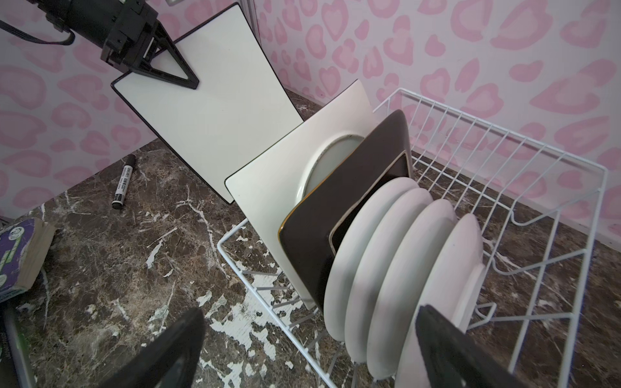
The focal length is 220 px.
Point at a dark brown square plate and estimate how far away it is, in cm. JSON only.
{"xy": [335, 208], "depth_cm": 19.3}
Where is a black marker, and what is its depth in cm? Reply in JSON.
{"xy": [122, 183], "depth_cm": 46.0}
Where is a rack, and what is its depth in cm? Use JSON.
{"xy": [504, 151], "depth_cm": 42.2}
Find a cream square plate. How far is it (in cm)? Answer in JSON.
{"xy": [268, 188], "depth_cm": 20.5}
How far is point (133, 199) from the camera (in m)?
0.453
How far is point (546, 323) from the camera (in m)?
0.308
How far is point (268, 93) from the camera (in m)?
0.386
